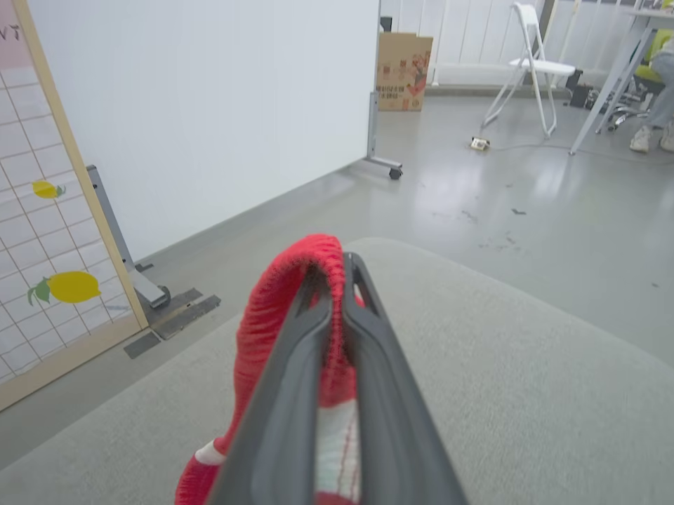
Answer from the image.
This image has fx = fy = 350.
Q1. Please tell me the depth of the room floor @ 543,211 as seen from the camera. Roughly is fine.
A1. 146 cm.

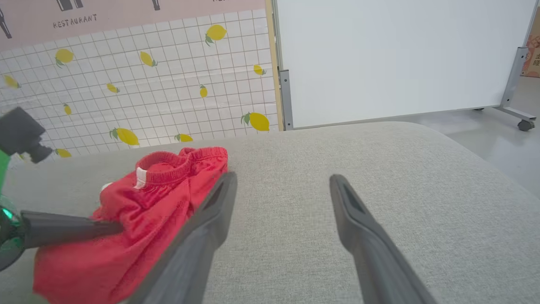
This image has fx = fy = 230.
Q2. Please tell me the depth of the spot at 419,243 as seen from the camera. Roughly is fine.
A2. 23 cm.

